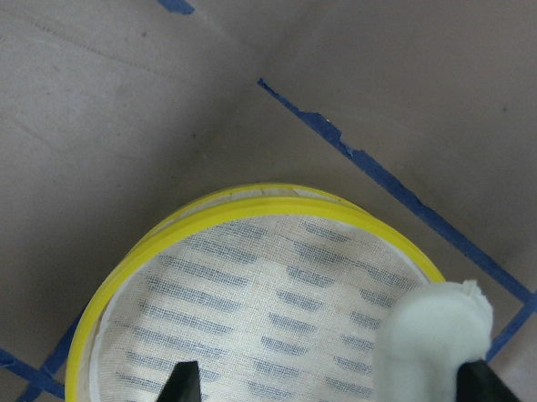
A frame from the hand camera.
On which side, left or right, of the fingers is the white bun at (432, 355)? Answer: right
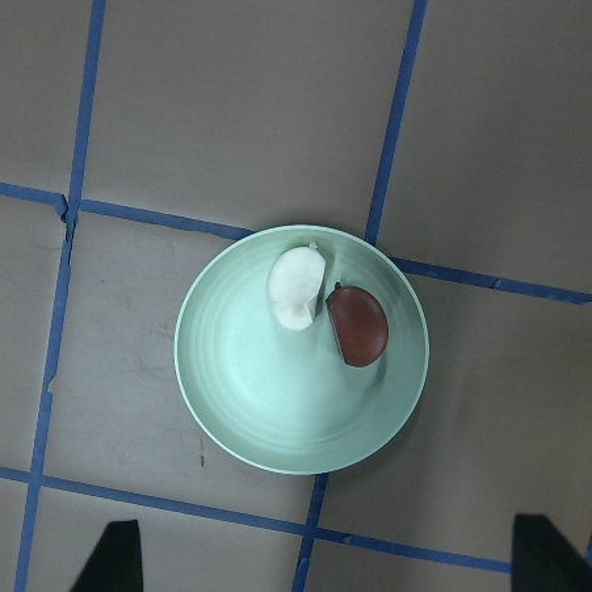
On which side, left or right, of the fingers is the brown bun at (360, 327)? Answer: right
